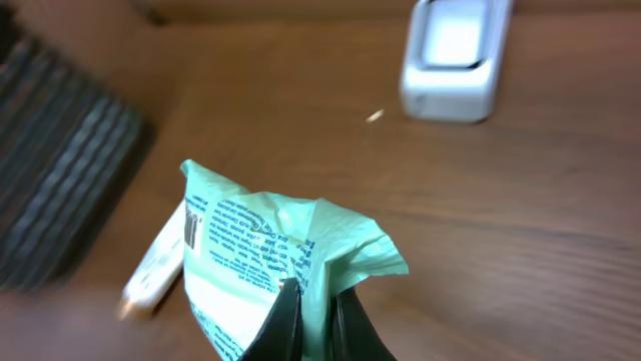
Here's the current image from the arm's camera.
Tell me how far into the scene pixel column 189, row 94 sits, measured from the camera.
Estimated at 63.8 cm.
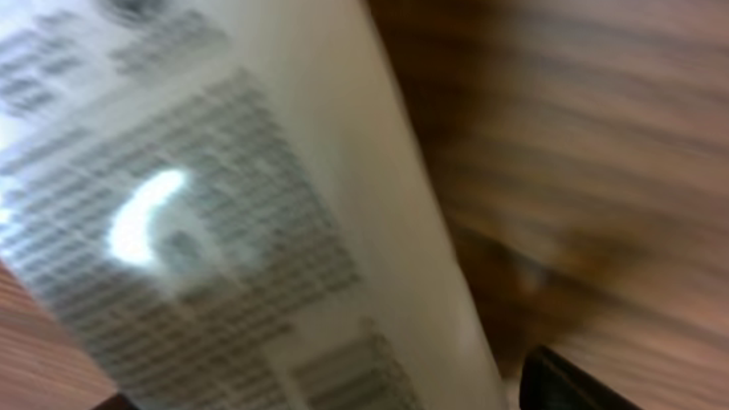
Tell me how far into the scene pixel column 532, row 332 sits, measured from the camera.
Estimated at 9.7 cm.
